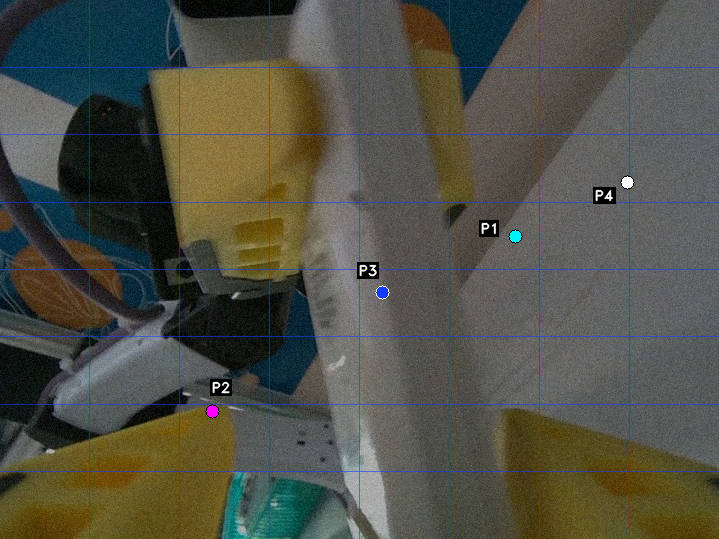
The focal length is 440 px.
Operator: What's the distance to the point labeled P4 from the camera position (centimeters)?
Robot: 46.8
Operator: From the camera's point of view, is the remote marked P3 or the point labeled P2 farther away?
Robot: point labeled P2
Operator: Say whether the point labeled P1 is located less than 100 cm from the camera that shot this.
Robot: yes
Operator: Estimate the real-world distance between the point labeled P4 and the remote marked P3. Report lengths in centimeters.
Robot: 50.4
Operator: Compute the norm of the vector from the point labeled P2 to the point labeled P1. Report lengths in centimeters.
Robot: 58.4
